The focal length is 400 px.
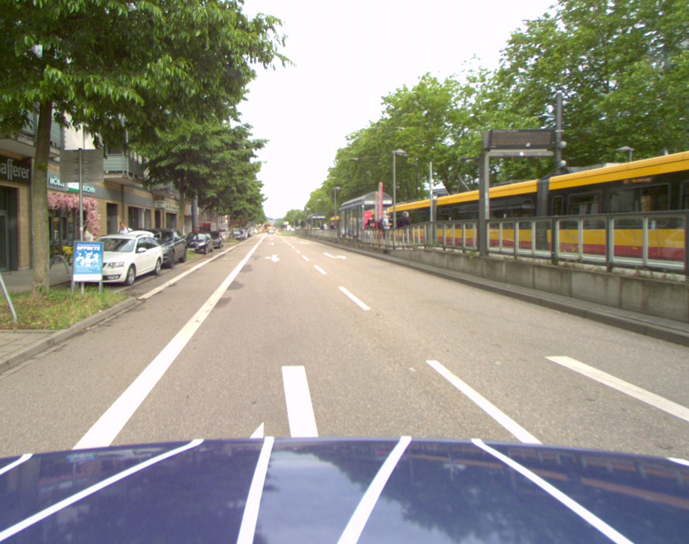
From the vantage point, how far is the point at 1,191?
38.5ft

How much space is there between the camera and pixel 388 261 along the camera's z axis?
1720 centimetres

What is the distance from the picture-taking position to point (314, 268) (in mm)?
16378

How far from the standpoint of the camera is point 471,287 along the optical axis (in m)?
10.5

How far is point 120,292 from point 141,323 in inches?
163

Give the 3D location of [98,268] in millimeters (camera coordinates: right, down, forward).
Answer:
(-5568, -33, 8257)

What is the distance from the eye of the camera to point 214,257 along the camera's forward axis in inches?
935

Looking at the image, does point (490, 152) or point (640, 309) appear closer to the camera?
point (640, 309)

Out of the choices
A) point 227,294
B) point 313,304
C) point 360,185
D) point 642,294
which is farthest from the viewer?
point 360,185

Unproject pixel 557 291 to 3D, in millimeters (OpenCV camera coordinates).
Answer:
(3751, 303, 8363)

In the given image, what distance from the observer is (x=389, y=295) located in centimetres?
1015

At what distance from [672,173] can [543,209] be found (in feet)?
17.6

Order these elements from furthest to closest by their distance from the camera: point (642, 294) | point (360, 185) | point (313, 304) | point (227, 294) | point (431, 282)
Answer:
1. point (360, 185)
2. point (431, 282)
3. point (227, 294)
4. point (313, 304)
5. point (642, 294)

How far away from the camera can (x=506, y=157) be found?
1078 centimetres

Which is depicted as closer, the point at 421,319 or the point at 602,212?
the point at 421,319

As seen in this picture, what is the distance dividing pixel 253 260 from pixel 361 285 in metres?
10.6

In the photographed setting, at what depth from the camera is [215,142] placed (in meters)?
19.4

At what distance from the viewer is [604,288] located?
7.26 metres

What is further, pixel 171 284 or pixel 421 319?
pixel 171 284

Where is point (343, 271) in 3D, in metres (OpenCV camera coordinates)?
(-0.19, -0.04, 15.11)

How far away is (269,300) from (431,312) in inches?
143

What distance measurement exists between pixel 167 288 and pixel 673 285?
10.9 m

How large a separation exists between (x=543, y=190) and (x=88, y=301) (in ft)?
57.1
